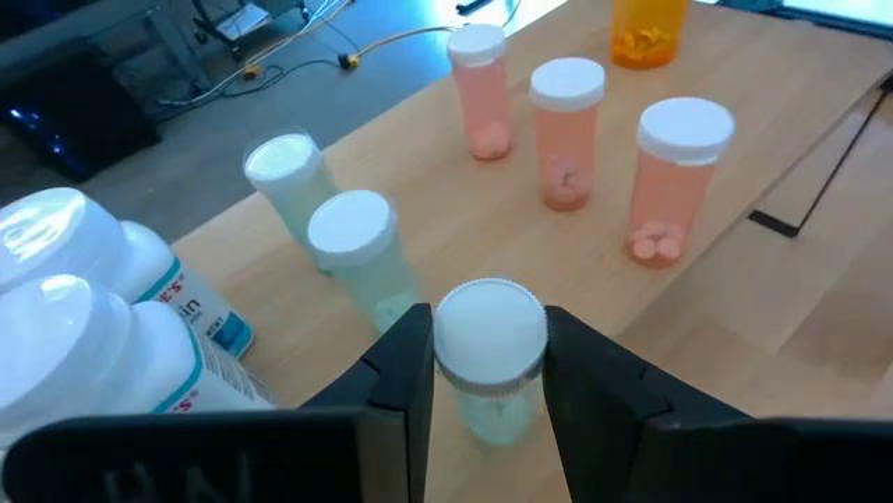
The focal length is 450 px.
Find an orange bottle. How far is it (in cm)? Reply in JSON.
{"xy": [687, 126], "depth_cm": 13.6}
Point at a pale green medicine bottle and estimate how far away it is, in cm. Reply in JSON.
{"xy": [352, 229], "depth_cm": 13.6}
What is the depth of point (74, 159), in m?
2.164
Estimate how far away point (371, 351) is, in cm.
8.2
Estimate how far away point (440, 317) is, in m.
0.102
